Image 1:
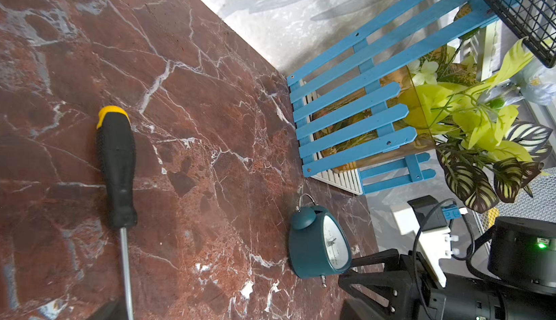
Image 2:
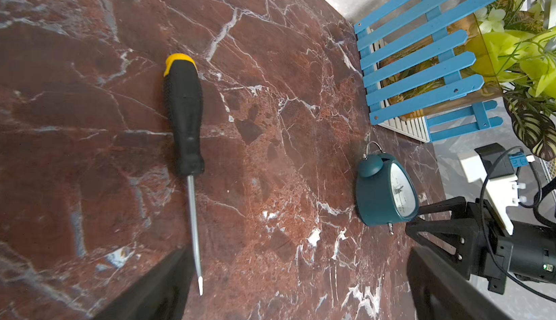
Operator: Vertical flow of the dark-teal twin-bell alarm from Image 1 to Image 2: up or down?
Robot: Up.
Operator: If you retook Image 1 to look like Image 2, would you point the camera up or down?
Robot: Down.
